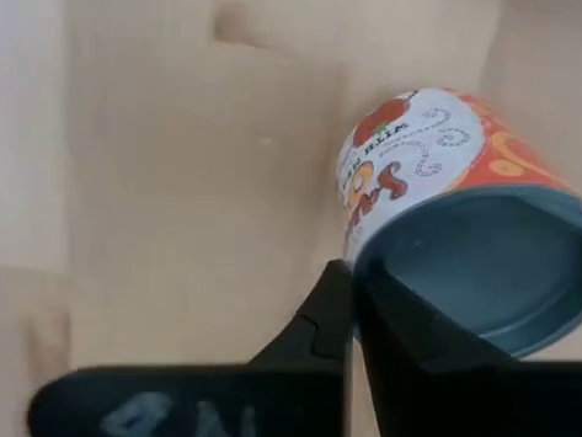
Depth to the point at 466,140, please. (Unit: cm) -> Depth: 9.8 cm.
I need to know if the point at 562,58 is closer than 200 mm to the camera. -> Yes.
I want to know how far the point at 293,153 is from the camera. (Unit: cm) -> Depth: 13.1 cm.
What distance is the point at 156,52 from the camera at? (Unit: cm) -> 12.0 cm or so.
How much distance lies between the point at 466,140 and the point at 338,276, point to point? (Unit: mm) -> approx 47 mm
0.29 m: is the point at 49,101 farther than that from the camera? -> No.
